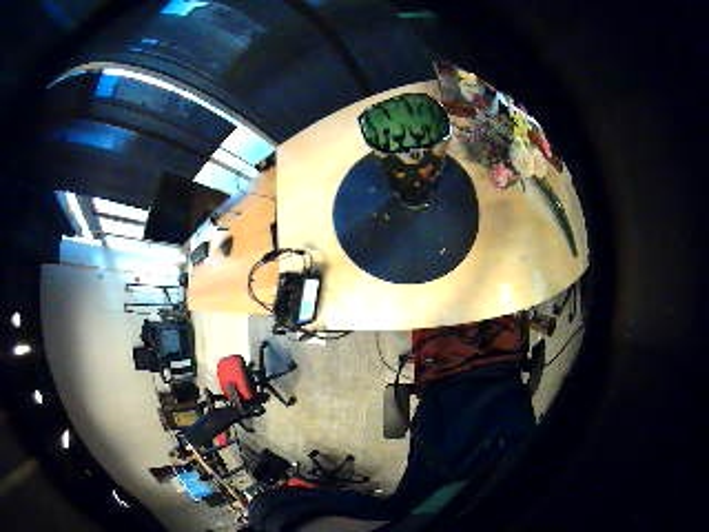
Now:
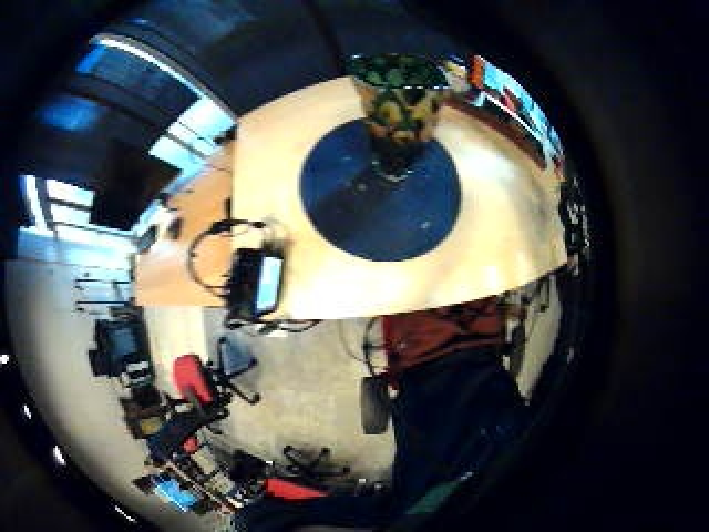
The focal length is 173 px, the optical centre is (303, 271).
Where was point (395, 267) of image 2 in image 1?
[416, 288]
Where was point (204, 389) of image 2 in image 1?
[245, 387]
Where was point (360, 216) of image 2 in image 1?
[385, 243]
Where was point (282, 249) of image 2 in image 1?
[319, 271]
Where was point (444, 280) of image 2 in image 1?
[460, 300]
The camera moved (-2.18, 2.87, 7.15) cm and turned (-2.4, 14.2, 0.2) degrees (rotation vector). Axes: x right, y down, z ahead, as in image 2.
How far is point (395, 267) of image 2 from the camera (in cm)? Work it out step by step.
Same point in image 1: (416, 288)
Lens distortion: too large to triangulate
Depth by eye ≈ 29.5 cm
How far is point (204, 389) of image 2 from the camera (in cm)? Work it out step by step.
Same point in image 1: (245, 387)
Lens distortion: too large to triangulate
Depth by eye ≈ 82.8 cm
